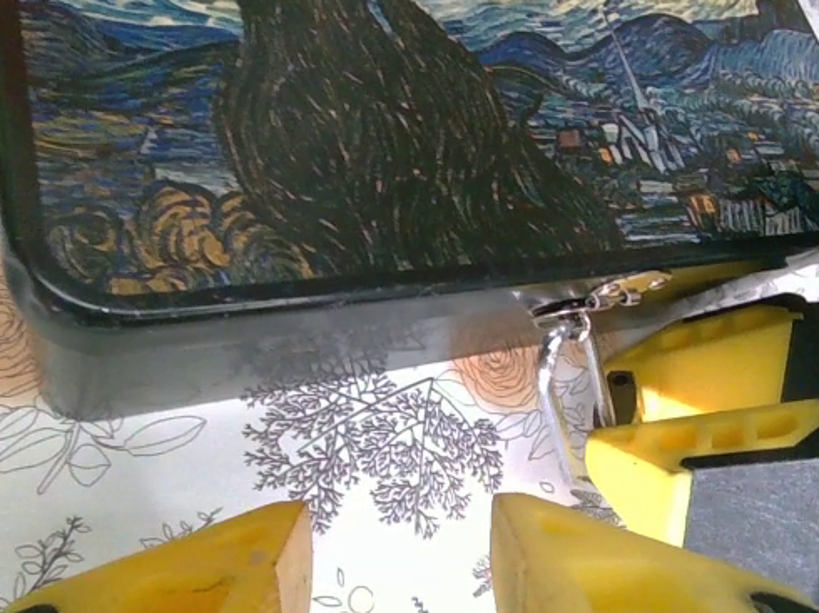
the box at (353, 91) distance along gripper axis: 5.9 cm.
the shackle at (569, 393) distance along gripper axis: 12.1 cm.
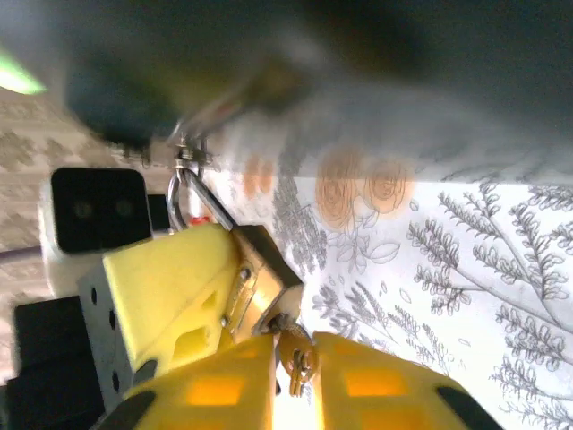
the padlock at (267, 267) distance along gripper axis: 0.6 cm.
